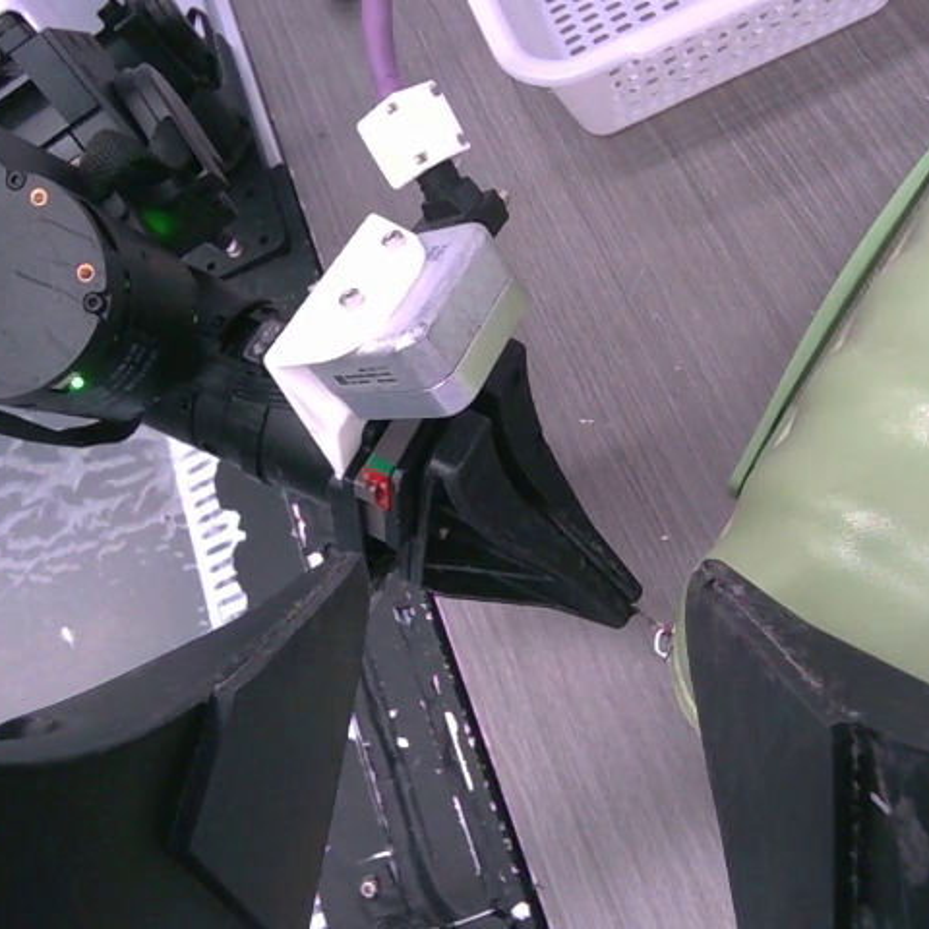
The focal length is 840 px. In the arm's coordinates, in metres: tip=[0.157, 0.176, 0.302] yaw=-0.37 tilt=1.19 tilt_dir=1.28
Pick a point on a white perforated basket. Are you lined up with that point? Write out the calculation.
White perforated basket: pixel (624, 57)
Going straight down, the gripper lands at: (646, 685)
Error right in the picture ≈ 0.010 m (as if seen from straight overhead; perspective puts the point's pixel left of the landing spot)
Error up in the picture ≈ 0.285 m
Picture right, in the arm's axes = (cos(yaw), sin(yaw)) = (cos(-0.37), sin(-0.37)) = (0.932, -0.362)
Picture up, in the arm's axes = (-sin(yaw), cos(yaw)) = (0.362, 0.932)
Move = error right × picture right + error up × picture up = 0.010 × (0.932, -0.362) + 0.285 × (0.362, 0.932) = (0.112, 0.262) m
Goal = tip + move = (0.157, 0.176) + (0.112, 0.262) = (0.269, 0.438) m
Distance to move = √(0.112² + 0.262²) = 0.285 m
Lined up (within 0.02 m)? 0.285 ≥ 0.02, so no
